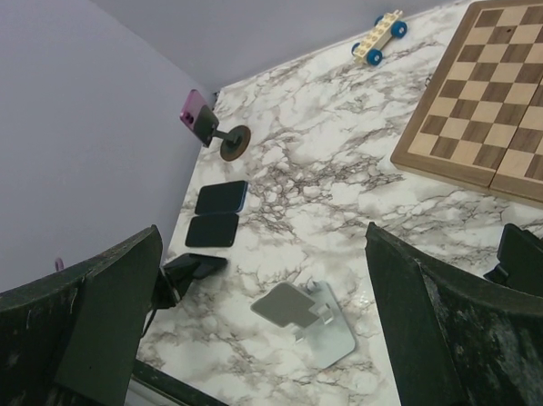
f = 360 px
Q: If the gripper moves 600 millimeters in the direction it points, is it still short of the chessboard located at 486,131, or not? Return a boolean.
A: false
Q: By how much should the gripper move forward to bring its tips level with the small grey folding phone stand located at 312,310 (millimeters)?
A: About 102 millimeters, forward only.
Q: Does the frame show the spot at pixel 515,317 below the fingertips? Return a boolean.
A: True.
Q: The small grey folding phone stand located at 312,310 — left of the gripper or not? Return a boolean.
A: false
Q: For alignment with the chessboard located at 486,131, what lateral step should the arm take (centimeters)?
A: Just about 27.6 centimeters right.
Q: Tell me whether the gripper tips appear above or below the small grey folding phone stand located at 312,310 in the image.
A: In the image, the gripper tips are above the small grey folding phone stand located at 312,310.
